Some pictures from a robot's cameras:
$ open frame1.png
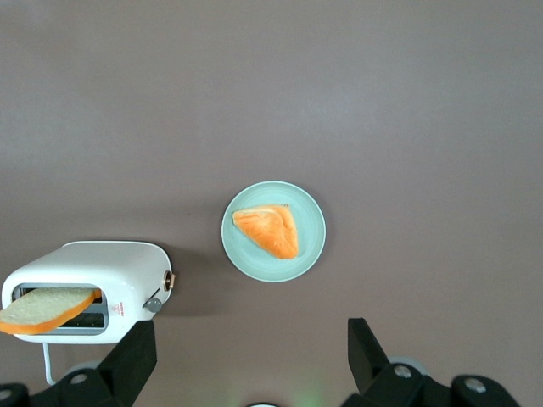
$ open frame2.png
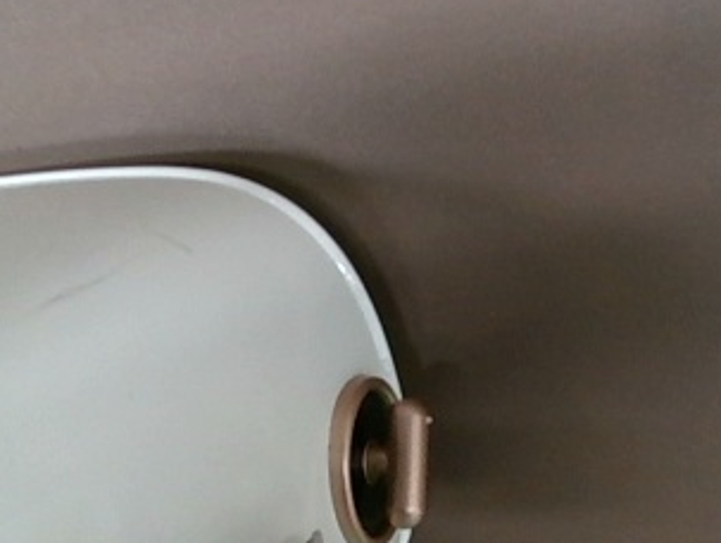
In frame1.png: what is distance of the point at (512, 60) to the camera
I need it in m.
0.594 meters
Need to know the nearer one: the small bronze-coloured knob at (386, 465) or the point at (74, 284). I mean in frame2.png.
the point at (74, 284)
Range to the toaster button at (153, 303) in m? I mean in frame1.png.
0.526 meters
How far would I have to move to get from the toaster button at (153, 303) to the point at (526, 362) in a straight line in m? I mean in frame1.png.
0.776 meters
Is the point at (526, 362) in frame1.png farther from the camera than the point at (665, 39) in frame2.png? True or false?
true
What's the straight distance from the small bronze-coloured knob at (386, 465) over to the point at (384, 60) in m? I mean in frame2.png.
0.094 meters
